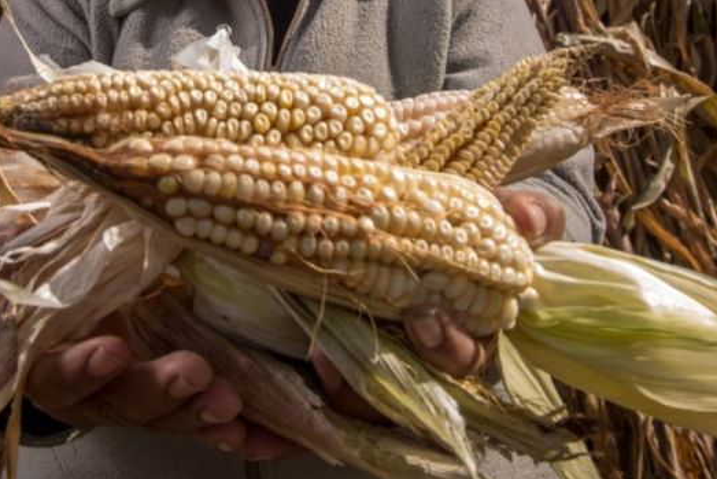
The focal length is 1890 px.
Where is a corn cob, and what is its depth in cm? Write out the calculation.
Pixel: (335, 220)
Edge pixels: (84, 154), (528, 273)
Span in pixels = sqrt((528 - 84)^2 + (273 - 154)^2) = 460 px
Actual span ≈ 19.9 cm
Depth = focal length * actual span / span in pixels = 1890 * 19.9 / 460 = 81.8 cm
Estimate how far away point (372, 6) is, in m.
1.090
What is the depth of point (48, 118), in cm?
80.4
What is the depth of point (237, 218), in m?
0.807
